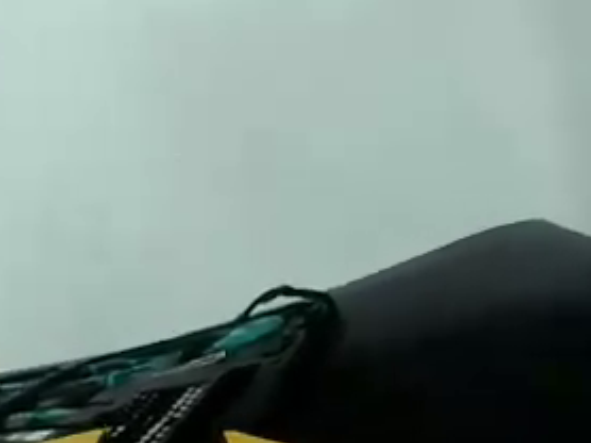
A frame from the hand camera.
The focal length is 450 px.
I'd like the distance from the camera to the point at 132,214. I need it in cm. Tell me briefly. The z-distance from the camera to the point at 132,214 is 62.9 centimeters.
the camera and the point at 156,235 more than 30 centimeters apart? yep
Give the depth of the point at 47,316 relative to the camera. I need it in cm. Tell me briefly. Measured from the camera, the point at 47,316 is 69.1 centimeters away.
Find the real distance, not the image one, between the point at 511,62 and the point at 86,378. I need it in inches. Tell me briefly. The point at 86,378 lies at a distance from the point at 511,62 of about 23.3 inches.
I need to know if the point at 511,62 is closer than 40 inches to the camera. yep
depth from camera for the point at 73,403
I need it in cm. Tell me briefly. Relative to the camera, the point at 73,403 sits at a depth of 29.5 centimeters.
